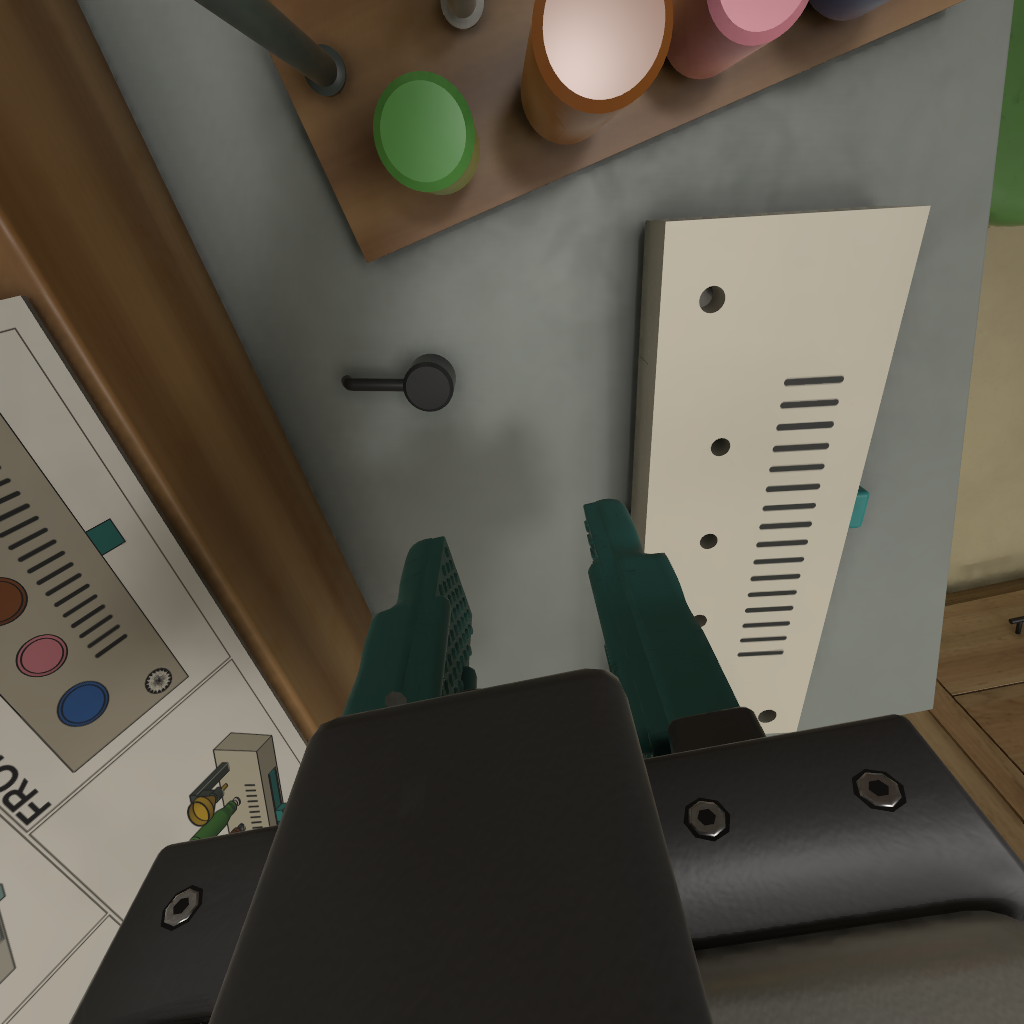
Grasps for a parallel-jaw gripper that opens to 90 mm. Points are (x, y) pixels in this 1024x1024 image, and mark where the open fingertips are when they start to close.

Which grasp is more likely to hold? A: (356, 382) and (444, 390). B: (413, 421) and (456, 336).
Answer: B

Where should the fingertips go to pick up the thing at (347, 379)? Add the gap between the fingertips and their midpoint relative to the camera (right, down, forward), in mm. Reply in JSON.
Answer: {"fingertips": [[407, 345], [422, 415]], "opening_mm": 41, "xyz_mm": [-56, -75, 330]}

